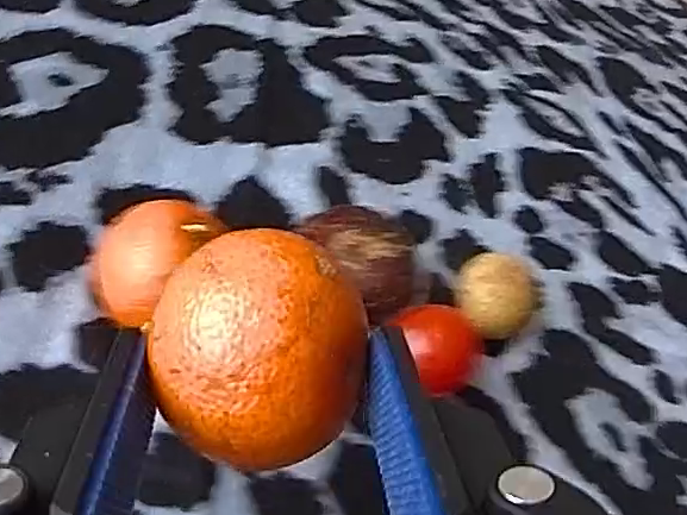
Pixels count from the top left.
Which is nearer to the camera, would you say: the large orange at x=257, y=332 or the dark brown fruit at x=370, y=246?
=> the large orange
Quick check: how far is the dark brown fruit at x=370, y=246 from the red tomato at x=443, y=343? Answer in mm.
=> approx. 38 millimetres
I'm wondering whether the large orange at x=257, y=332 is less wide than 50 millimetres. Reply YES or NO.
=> YES
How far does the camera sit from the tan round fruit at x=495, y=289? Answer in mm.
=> approx. 218 millimetres
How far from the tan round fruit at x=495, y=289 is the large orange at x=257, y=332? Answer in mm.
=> approx. 135 millimetres
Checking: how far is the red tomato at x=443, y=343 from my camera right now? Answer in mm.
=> approx. 194 millimetres
